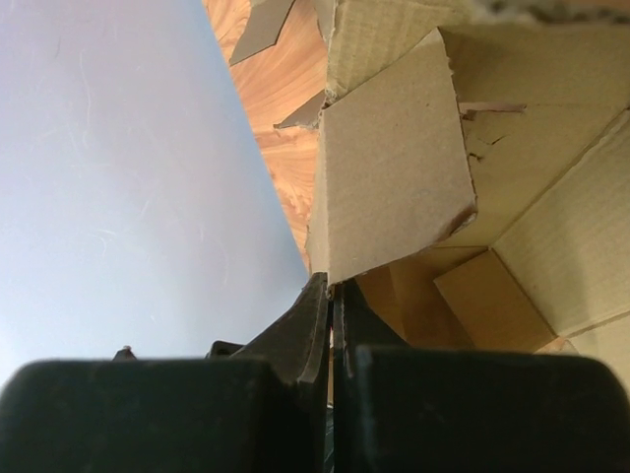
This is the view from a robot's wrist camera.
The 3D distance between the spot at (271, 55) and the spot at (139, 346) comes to 46.5 cm.
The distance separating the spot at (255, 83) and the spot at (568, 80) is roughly 41.4 cm.
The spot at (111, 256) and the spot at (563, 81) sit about 61.0 cm from each other.
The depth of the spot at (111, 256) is 60.9 cm.
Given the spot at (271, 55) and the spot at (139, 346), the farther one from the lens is the spot at (139, 346).
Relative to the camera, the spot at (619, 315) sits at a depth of 16.3 cm.
